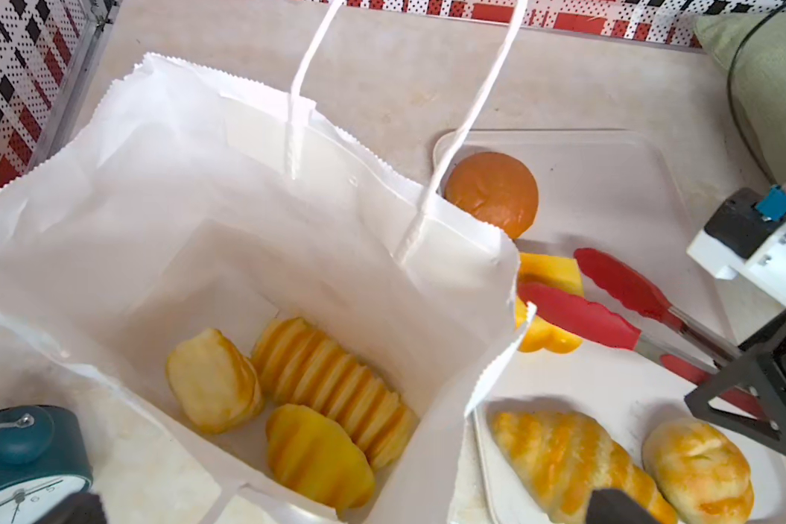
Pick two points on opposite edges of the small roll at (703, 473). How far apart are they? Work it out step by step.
Physical size ≈ 6.9 cm
Edges: (669, 502), (737, 447)
Size in the image = sqrt((737 - 669)^2 + (502 - 447)^2) = 87 px
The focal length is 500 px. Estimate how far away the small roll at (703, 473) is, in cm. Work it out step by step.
Distance from the camera = focal length * physical size / size in the image = 500 * 6.9 / 87 = 39.7 cm
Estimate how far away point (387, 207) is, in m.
0.25
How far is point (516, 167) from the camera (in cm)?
50.4
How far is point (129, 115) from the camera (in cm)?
24.3
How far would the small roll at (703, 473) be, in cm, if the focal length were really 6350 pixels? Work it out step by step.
Distance from the camera = focal length * physical size / size in the image = 6350 * 6.9 / 87 = 503.6 cm
